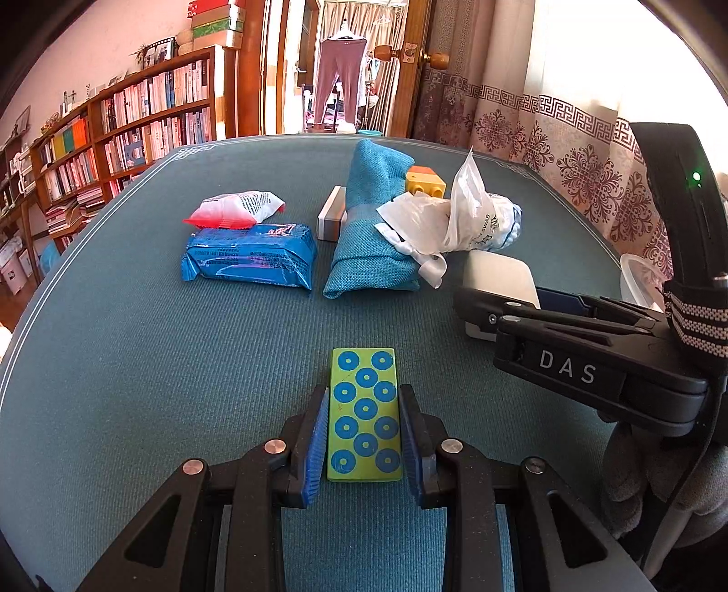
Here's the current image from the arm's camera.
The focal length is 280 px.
Relative to the camera, the spot at pixel (335, 198) is deeper than the spot at pixel (153, 373) by 9.8 cm.
Measured from the camera, the farther of the spot at pixel (375, 236) and the spot at pixel (231, 151) is the spot at pixel (231, 151).
The segment joining the spot at pixel (335, 198) and the spot at pixel (375, 236) has a length of 9.2 cm.
Relative to the camera, the spot at pixel (294, 97) sits at a depth of 209.4 cm.
Relative to the camera, the spot at pixel (565, 127) sits at a depth of 36.2 cm.
In the real scene, the spot at pixel (294, 97) and the spot at pixel (231, 151) are separated by 266.9 cm, point to point.
Seen from the camera, the spot at pixel (237, 153) lies at a depth of 35.3 cm.
